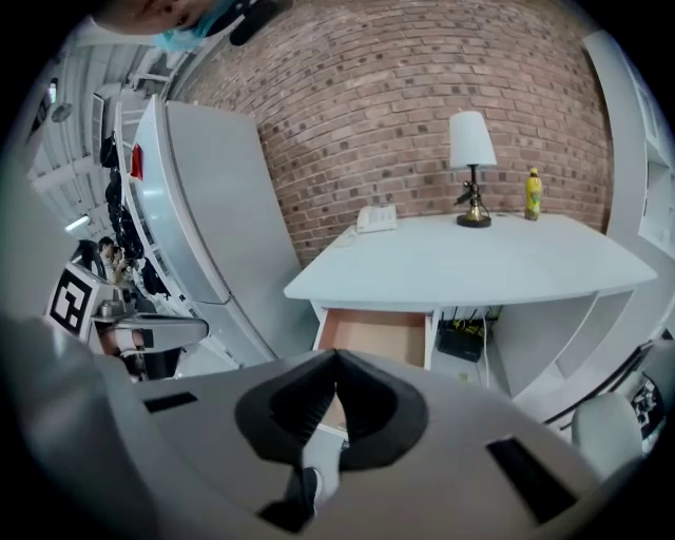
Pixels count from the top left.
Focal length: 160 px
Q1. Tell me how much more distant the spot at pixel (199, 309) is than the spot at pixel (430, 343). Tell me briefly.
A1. Approximately 34.5 centimeters.

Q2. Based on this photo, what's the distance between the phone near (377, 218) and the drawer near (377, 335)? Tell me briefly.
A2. Roughly 46.8 centimeters.

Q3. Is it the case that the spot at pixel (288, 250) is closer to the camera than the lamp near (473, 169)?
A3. no

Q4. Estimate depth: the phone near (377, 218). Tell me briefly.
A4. Around 65.7 centimeters.

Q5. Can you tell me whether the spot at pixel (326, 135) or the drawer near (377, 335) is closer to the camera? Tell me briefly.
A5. That's the drawer near (377, 335).

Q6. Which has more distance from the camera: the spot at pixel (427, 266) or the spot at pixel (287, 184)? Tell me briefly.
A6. The spot at pixel (287, 184) is more distant.

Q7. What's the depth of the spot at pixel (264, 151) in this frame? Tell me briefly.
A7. I'd estimate 76.4 centimeters.

